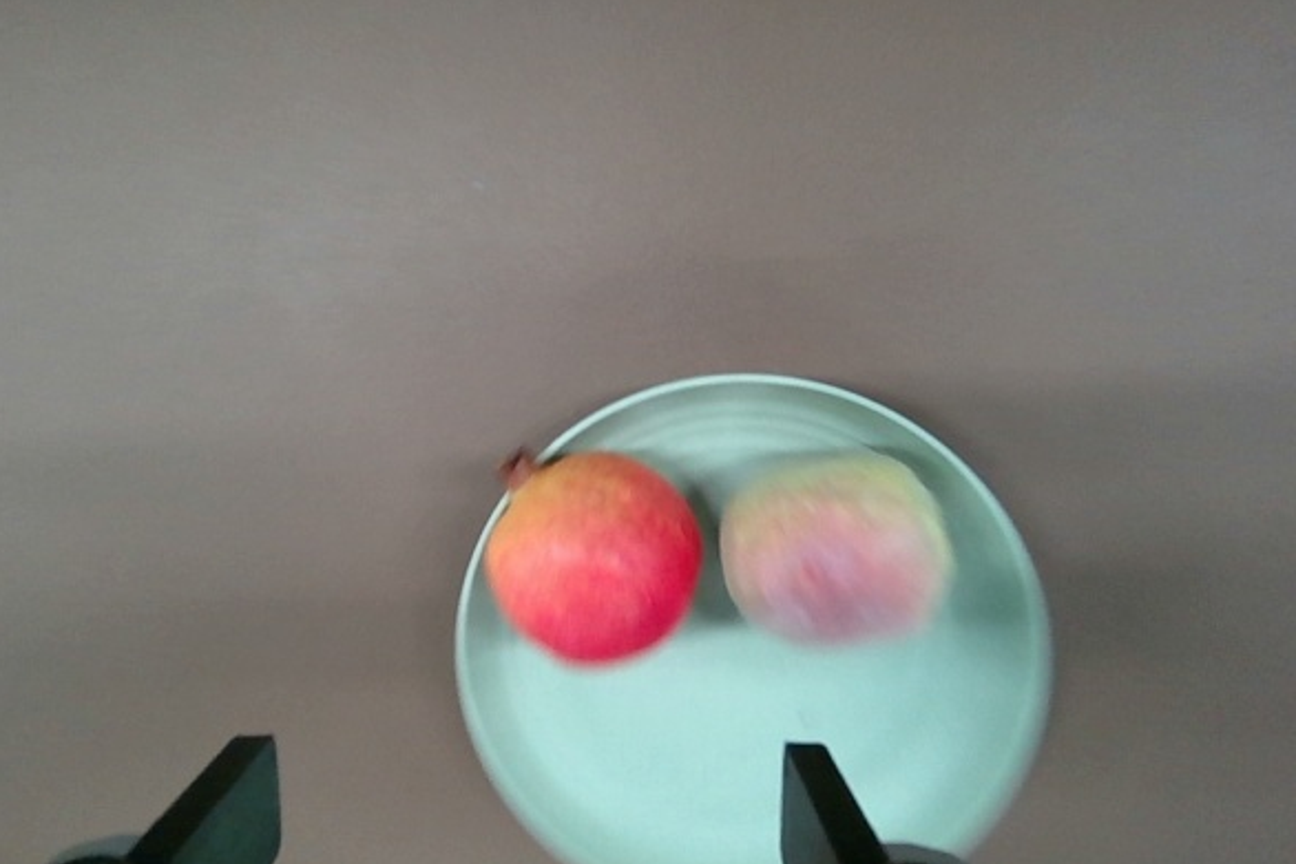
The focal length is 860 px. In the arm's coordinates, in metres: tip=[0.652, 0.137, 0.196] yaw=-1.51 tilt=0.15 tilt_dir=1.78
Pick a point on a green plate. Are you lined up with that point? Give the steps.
Green plate: pixel (640, 765)
Spot straight below the gripper: (612, 579)
Offset right in the image ≈ 0.002 m
Offset up in the image ≈ -0.103 m
Image right, in the arm's axes = (cos(yaw), sin(yaw)) = (cos(-1.51), sin(-1.51)) = (0.061, -0.998)
Image up, in the arm's axes = (-sin(yaw), cos(yaw)) = (0.998, 0.061)
Move = offset right × image right + offset up × image up = 0.002 × (0.061, -0.998) + (-0.103) × (0.998, 0.061) = (-0.103, -0.008) m
Target = tip + move = (0.652, 0.137) + (-0.103, -0.008) = (0.549, 0.129) m
Length of the move = √((-0.103)² + (-0.008)²) = 0.103 m
Lined up (within 0.02 m)? 0.103 ≥ 0.02, so no
